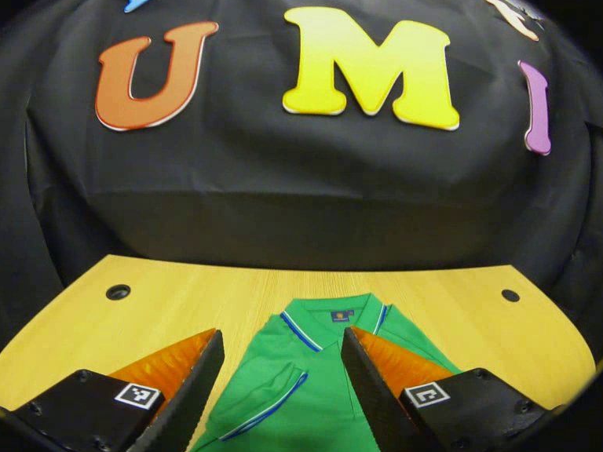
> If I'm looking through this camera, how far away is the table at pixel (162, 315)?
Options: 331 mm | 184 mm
331 mm
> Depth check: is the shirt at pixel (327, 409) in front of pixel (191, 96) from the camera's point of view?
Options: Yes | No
Yes
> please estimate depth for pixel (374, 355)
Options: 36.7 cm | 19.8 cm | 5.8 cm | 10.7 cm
10.7 cm
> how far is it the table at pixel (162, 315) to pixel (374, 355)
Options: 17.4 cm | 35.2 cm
35.2 cm
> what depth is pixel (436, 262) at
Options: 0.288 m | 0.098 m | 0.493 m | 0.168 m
0.493 m
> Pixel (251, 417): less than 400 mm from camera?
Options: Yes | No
Yes
